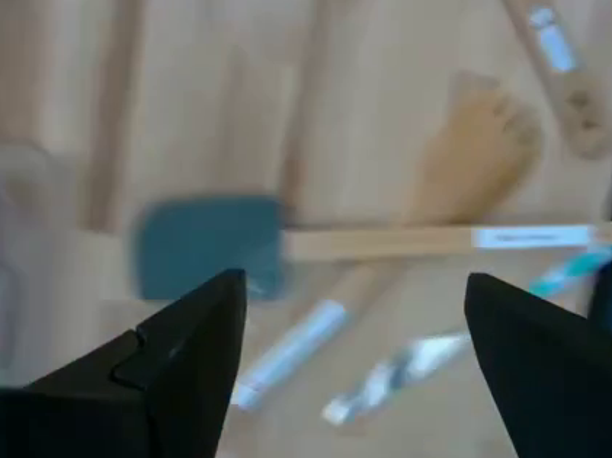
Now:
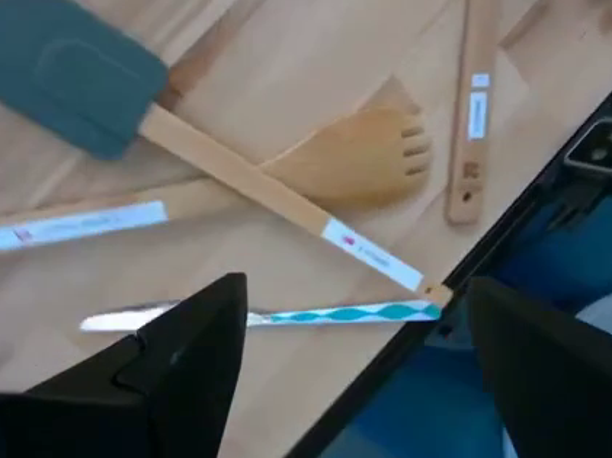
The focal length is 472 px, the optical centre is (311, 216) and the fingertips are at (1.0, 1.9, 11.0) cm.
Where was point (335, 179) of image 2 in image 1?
[461, 191]
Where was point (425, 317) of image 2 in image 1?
out of view
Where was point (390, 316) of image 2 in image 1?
[581, 270]
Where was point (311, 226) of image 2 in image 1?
[466, 246]
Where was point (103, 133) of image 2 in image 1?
[260, 279]
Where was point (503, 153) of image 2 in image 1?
[602, 60]
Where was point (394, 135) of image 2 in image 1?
[489, 119]
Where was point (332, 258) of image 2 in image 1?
[499, 257]
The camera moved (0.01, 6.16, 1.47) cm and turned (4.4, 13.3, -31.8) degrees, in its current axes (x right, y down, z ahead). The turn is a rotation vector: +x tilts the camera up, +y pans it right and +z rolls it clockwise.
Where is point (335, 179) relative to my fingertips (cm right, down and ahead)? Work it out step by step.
Same point in image 1: (461, 191)
Lens distortion: small
Corrected for the turn = (461, 191) rotated by (-4.4, -13.3, 31.8) degrees = (334, 276)
Disparity in y = 276 − 179 = 97 px
Pixels from centre = 276 − 216 = 60 px
Depth = (focal length × move down − pixels from centre × move ahead) ÷ disparity = (472 × 6.16 − 60 × 1.47) ÷ 97 = (2907.52 − 88.2) ÷ 97 = 2819.32 ÷ 97 = 29.1 cm
Right of the camera = (x − centre x) × depth ÷ focal length = (335 − 311) × 29.1 ÷ 472 = 1.5 cm
Down from the camera = (y − centre y) × depth ÷ focal length = (179 − 216) × 29.1 ÷ 472 = -2.3 cm
Offset = (right, down, depth) − fingertips = (1.5, -2.3, 29.1) − (1.0, 1.9, 11.0) = (0.5, -4.2, 18.1) cm
Between the fingers? no
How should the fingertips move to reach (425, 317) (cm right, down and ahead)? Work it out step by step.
Same point in image 1: out of view, so can't triangulate
Depth by eye ≈ 32.6 cm
Right of the camera = (x − centre x) × depth ÷ focal length = (425 − 311) × 32.6 ÷ 472 = 7.9 cm
Down from the camera = (y − centre y) × depth ÷ focal length = (317 − 216) × 32.6 ÷ 472 = 7.0 cm
Offset = (right, down, depth) − fingertips = (7.9, 7.0, 32.6) − (1.0, 1.9, 11.0) = (6.9, 5.1, 21.6) cm
Between the fingers? no
